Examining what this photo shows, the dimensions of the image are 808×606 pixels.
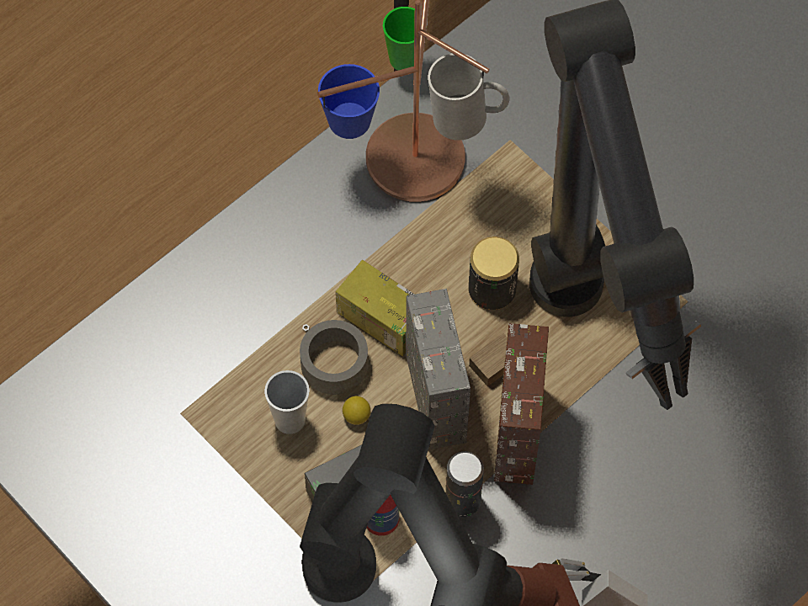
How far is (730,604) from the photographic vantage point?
3413 mm

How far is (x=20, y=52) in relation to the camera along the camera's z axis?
4.700 meters

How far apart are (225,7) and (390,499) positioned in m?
1.684

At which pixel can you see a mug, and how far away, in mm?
(460, 98), 3367 mm

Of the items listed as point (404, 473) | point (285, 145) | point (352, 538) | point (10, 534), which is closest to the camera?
point (404, 473)

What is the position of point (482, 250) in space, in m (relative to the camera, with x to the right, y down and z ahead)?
(0.118, -0.079, 3.538)

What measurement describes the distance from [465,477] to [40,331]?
1342 mm

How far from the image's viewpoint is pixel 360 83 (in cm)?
345.3

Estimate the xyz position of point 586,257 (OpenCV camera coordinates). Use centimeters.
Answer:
(27.2, -6.8, 350.2)

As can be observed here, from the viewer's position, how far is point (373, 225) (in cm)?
368.3

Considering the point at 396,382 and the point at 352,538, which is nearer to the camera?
the point at 352,538

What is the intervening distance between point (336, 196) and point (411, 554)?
0.608 meters

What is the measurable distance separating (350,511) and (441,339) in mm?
357

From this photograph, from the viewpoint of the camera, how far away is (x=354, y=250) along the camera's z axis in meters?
3.663

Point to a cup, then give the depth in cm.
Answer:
(288, 400), 352.2 cm

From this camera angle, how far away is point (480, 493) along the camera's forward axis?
3.416 meters

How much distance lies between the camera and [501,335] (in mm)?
3565

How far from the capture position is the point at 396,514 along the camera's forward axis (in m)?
3.407

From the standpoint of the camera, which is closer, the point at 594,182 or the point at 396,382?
the point at 594,182
